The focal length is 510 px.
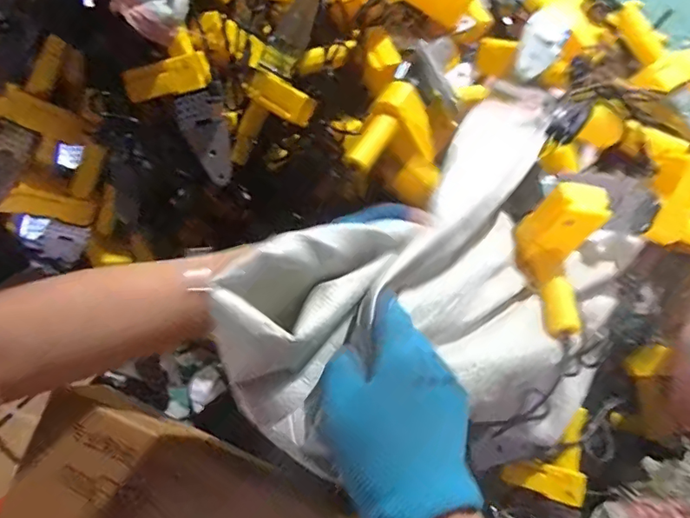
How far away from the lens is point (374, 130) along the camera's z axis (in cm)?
69.7

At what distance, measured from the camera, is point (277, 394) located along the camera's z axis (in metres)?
0.306

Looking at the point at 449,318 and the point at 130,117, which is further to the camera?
the point at 130,117

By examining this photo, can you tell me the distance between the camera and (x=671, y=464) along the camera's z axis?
66.1 centimetres

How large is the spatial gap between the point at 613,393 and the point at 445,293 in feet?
1.890

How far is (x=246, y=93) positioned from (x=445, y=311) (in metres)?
0.494

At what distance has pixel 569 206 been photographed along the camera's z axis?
1.825 feet

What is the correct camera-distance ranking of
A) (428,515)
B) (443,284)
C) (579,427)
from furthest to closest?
(579,427) > (443,284) > (428,515)

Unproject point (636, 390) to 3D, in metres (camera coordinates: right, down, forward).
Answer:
(0.462, 0.210, 0.837)

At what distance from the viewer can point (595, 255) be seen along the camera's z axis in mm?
726

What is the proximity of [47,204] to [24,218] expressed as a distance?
0.173ft

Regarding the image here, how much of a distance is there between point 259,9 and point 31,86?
0.375 meters

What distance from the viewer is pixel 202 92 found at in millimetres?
728

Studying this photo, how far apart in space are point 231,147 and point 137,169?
151 mm

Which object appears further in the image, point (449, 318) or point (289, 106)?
point (289, 106)

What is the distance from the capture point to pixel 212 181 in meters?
0.791

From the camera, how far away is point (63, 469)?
14.28 inches

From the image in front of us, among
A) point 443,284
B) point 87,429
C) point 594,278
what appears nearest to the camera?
point 87,429

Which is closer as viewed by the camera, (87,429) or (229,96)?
(87,429)

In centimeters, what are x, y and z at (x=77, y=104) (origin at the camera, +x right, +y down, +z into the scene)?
(-42.9, -24.6, 80.3)

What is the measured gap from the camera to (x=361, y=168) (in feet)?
2.248

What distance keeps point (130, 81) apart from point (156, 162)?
0.413 feet

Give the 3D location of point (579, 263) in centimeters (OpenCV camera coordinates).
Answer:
(31.9, 0.7, 71.8)
